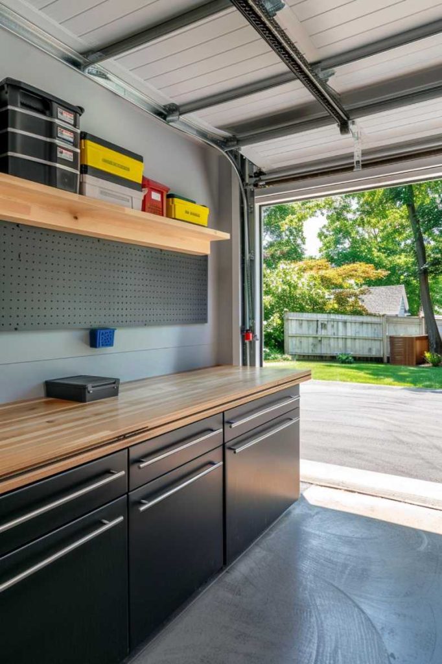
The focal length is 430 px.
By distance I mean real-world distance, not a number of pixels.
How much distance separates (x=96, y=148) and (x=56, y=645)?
1792mm

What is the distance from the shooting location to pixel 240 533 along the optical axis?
2.17 metres

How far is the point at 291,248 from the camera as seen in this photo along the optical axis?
3363 mm

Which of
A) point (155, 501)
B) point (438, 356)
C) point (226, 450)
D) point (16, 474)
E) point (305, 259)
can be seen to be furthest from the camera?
point (305, 259)

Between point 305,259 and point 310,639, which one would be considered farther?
point 305,259

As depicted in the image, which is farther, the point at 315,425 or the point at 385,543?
the point at 315,425

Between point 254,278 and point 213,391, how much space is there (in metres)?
1.41

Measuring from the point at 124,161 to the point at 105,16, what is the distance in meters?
0.54

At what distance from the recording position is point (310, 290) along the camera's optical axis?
10.5ft

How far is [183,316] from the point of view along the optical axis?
2.86 meters

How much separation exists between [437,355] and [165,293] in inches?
68.6

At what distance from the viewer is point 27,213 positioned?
1704 mm

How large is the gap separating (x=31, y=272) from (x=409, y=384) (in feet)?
7.87

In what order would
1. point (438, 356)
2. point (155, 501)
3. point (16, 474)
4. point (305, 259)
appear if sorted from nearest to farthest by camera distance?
point (16, 474) < point (155, 501) < point (438, 356) < point (305, 259)

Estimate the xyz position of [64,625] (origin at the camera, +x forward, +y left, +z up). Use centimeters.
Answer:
(125, 45, -85)

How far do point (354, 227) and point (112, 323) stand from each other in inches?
73.3

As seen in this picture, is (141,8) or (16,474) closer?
(16,474)

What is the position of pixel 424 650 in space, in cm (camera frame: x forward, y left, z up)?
(160, -75, -118)

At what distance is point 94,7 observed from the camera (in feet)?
5.25

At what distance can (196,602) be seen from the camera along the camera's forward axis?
1869 millimetres

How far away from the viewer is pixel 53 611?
1212 mm

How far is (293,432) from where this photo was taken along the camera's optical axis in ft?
8.70

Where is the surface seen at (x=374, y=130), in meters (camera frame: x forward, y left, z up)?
(2.56, -0.91, 1.19)
